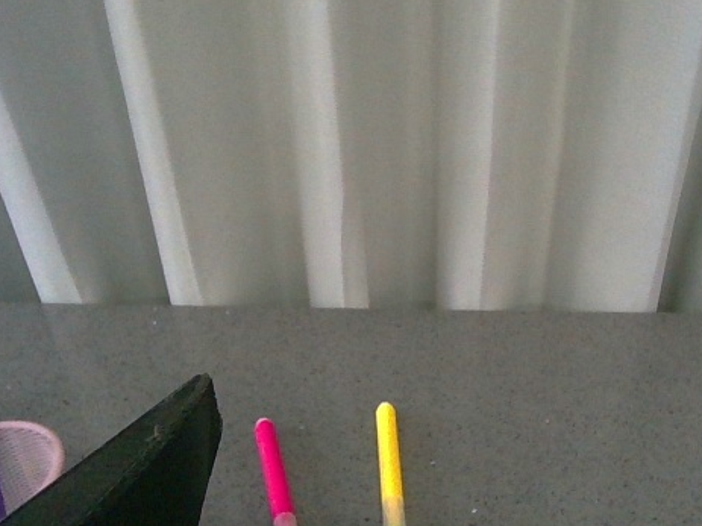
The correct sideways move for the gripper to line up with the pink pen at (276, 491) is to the left.
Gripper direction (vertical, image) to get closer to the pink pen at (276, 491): down.
